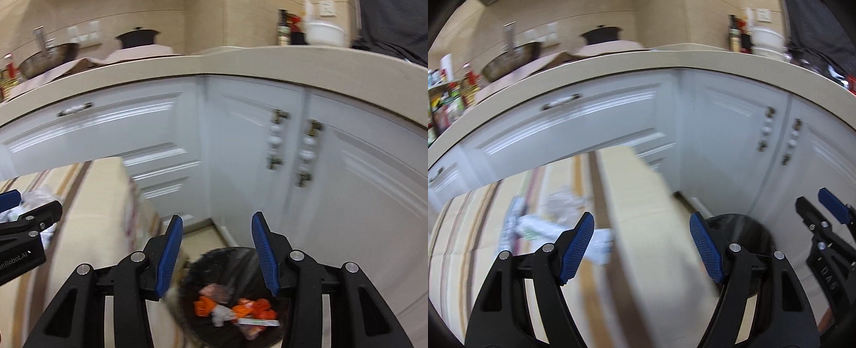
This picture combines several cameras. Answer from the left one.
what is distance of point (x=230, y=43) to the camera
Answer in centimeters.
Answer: 59.9 centimeters
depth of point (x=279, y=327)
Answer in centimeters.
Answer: 31.0 centimeters
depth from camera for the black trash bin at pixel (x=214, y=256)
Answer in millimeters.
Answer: 445 millimeters
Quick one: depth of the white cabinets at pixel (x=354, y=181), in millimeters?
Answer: 223 millimeters
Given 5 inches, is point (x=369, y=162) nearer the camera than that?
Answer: No
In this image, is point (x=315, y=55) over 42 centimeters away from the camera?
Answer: No
